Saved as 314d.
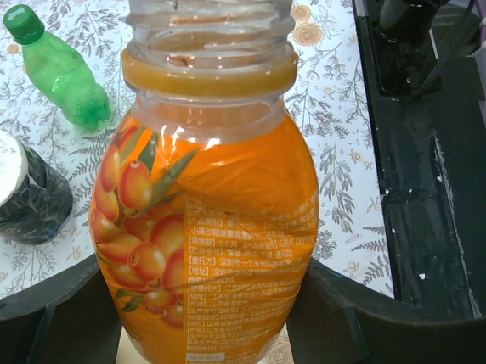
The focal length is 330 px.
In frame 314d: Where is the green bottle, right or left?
left

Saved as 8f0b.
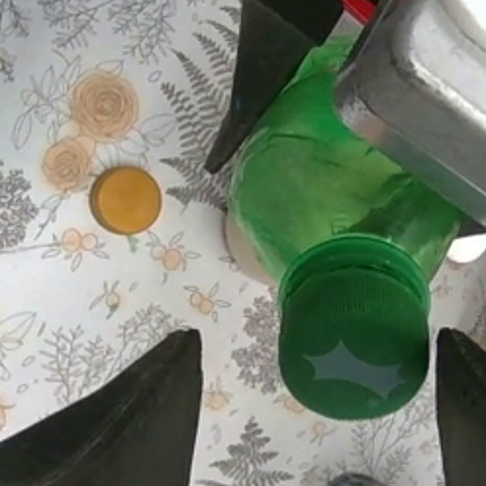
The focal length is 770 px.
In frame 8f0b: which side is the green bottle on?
right

